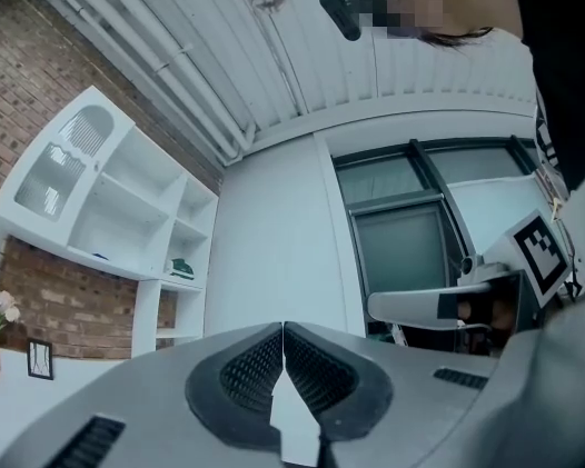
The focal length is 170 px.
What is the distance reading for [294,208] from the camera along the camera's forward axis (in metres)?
1.270

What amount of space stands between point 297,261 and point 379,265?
26.42 inches

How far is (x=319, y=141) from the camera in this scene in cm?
147.5

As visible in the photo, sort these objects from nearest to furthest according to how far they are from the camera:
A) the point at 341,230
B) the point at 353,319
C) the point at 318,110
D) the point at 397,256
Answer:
1. the point at 353,319
2. the point at 341,230
3. the point at 397,256
4. the point at 318,110

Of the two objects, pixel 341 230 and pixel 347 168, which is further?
pixel 347 168

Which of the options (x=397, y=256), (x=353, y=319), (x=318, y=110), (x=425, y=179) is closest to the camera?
(x=353, y=319)

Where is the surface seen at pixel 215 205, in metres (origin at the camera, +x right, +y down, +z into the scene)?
(-0.539, -0.207, 1.103)

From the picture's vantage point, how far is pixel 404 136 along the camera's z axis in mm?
1435

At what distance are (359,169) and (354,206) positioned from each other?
600 millimetres

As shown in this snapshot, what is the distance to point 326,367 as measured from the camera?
0.220ft

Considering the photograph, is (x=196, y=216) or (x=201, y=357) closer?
(x=201, y=357)

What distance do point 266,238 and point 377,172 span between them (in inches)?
52.32

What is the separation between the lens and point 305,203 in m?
1.256

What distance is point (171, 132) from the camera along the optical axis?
109.7 cm

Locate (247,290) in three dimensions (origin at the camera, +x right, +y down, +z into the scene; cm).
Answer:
(-31.4, 39.8, 111.2)

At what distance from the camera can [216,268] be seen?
1.279 meters

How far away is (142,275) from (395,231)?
1.660 m

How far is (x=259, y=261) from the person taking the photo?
3.850 ft

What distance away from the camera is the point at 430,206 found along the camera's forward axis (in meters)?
1.252

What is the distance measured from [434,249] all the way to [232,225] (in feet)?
5.600

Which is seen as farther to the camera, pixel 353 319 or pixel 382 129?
pixel 382 129

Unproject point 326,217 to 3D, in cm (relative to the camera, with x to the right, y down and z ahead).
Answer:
(23.5, -11.6, 115.3)

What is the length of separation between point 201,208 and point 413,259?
165.9 centimetres
